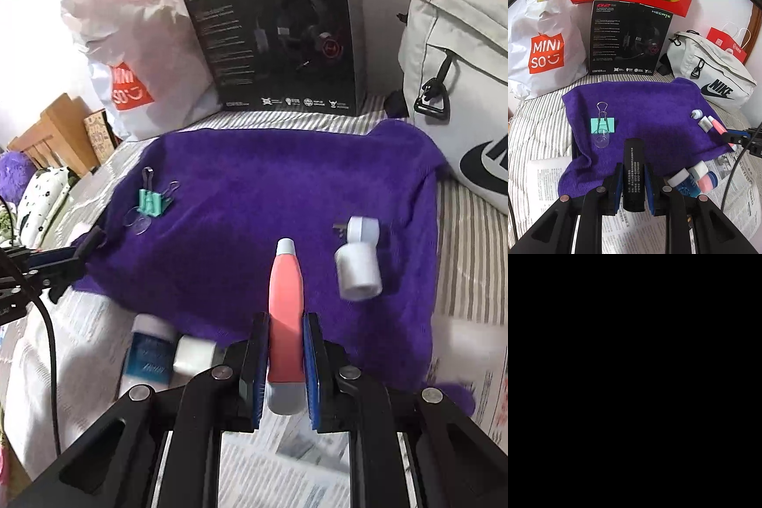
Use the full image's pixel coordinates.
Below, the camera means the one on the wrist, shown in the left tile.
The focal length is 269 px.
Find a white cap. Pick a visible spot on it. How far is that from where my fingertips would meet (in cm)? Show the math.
Where the fingertips would meet: pixel (288, 325), depth ≈ 12.9 cm
White cap: pixel (358, 272), depth ≈ 16.8 cm
Forward = object depth − fingertip depth = 16.8 − 12.9 = 3.9 cm
Right of the fingertips ≈ 4.5 cm
Down from the fingertips ≈ -2.3 cm
Distance = √(forward² + right² + down²) = √(3.9² + 4.5² + (-2.3)²) = 6.4 cm
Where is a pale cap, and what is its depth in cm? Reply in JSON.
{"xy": [285, 247], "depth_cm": 13.9}
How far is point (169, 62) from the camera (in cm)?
27.6
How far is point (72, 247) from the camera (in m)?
0.18
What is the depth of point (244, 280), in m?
0.21
